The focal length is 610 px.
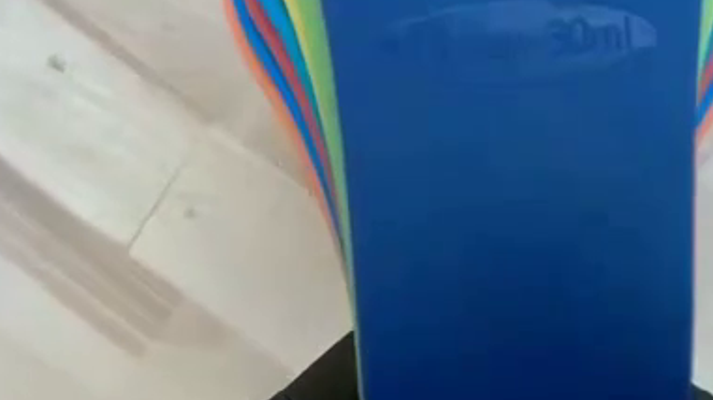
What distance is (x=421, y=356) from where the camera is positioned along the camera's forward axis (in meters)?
0.07

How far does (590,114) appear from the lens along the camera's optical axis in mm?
62

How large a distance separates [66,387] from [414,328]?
0.541 ft

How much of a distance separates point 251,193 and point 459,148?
11.4 cm

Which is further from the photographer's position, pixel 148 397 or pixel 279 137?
pixel 148 397

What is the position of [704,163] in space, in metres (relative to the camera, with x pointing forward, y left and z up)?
(0.152, -0.091, 0.010)

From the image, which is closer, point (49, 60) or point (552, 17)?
point (552, 17)

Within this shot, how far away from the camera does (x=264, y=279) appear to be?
17.5cm

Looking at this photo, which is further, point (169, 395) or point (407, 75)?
point (169, 395)

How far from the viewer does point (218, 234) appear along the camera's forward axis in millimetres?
174

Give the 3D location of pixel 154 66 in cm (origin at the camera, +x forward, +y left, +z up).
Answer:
(16.7, 5.3, 3.5)

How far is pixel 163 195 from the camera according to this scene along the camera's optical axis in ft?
0.57

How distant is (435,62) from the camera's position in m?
0.06

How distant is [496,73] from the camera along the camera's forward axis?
0.06 m

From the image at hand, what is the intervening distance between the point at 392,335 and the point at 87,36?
0.14m

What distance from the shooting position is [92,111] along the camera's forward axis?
172mm
